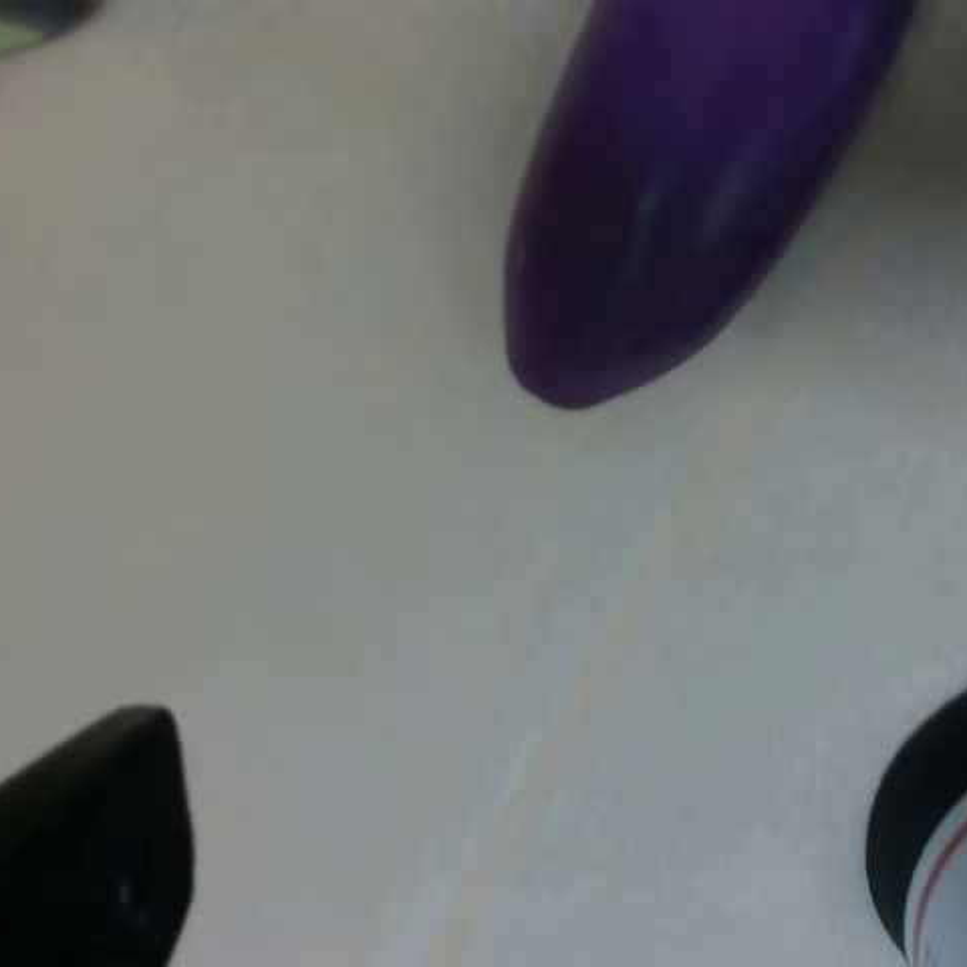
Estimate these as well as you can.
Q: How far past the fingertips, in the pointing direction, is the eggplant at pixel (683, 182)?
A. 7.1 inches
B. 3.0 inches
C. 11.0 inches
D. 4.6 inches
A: D.
